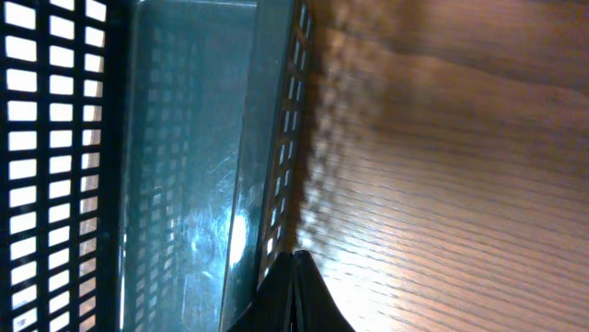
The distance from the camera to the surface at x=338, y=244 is 0.153 m.
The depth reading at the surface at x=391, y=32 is 0.133 m.
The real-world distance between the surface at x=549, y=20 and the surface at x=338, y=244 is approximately 0.130 m.
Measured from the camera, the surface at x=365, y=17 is 0.135 m away.
